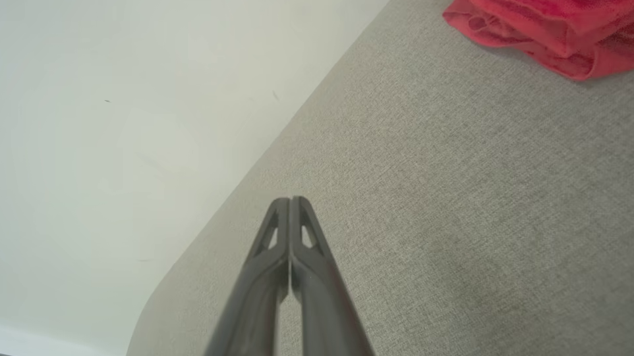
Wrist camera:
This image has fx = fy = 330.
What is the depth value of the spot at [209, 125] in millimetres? Seen from the camera, the spot at [209, 125] lies at a depth of 597 mm.
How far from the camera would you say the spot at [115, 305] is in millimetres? Looking through the camera, the spot at [115, 305] is about 787 mm away.
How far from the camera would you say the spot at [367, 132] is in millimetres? From where the picture was taken, the spot at [367, 132] is about 326 mm away.
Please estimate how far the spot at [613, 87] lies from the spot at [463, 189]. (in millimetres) A string stretched from the spot at [613, 87] to the spot at [463, 189] would measure 85 mm.
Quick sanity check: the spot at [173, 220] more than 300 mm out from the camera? yep
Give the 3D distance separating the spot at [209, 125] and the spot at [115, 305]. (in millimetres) distance from the spot at [209, 125] to the spot at [115, 305] is roughly 568 mm
